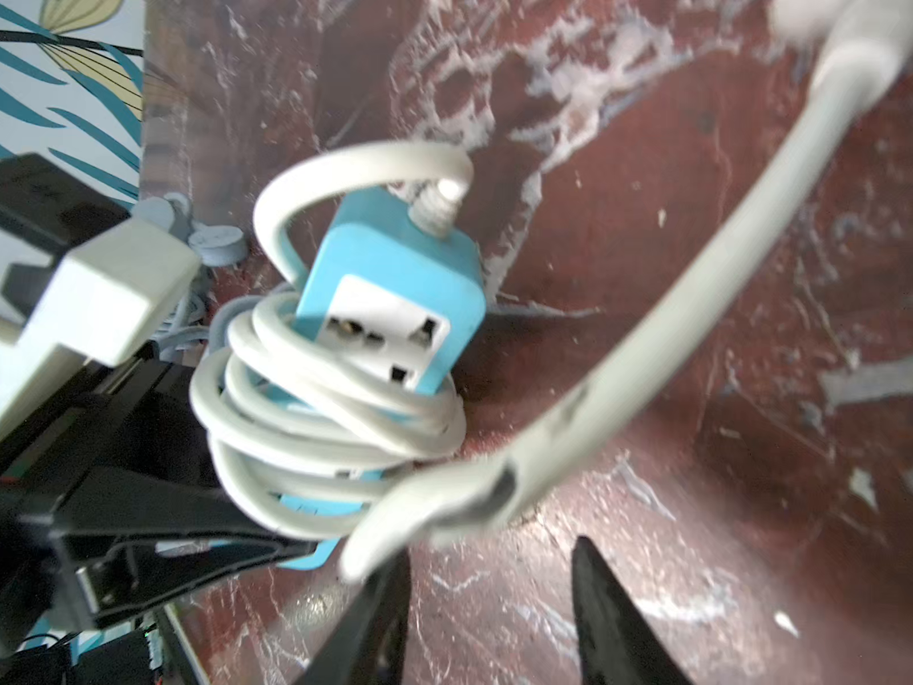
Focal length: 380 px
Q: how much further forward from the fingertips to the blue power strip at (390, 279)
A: 4 cm
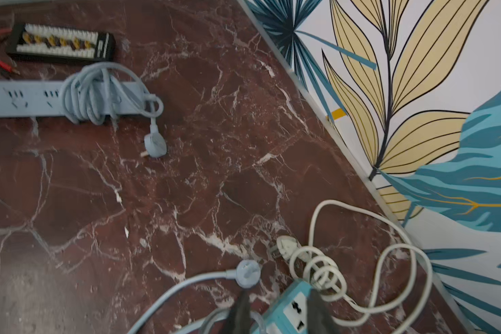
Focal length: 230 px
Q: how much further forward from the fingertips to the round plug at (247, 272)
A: 17 cm
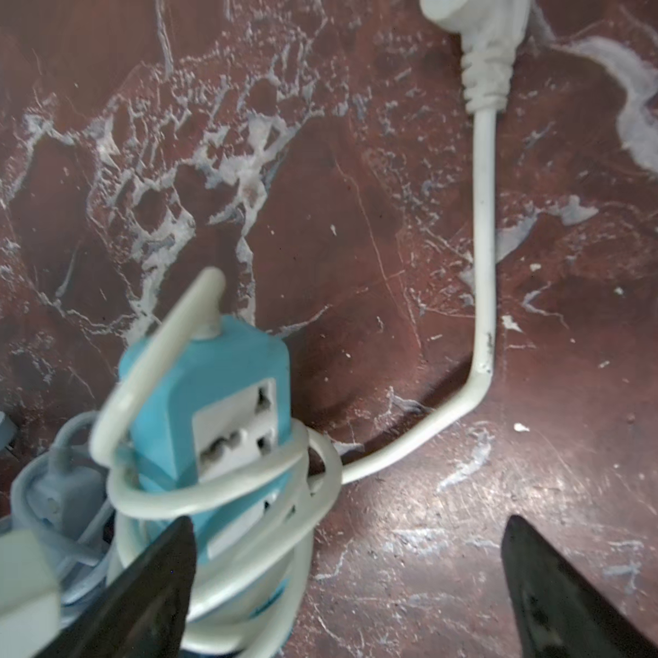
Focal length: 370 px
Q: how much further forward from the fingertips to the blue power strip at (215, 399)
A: 3 cm
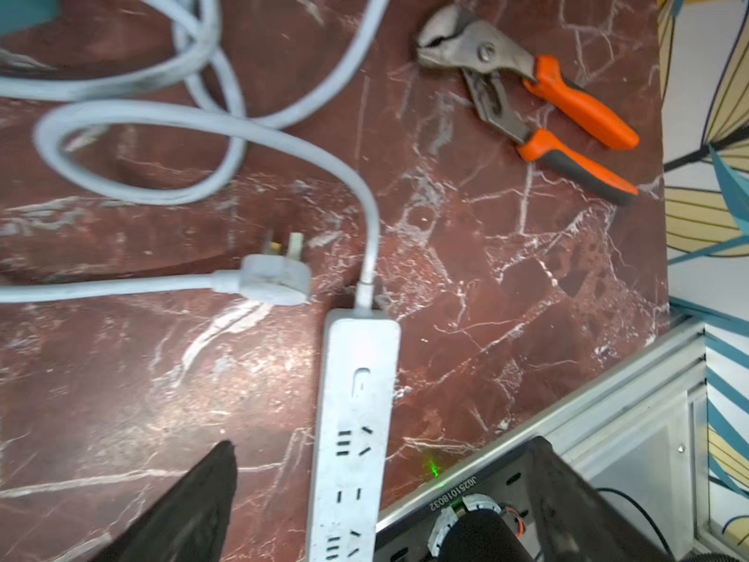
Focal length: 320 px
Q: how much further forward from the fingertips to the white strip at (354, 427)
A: 7 cm
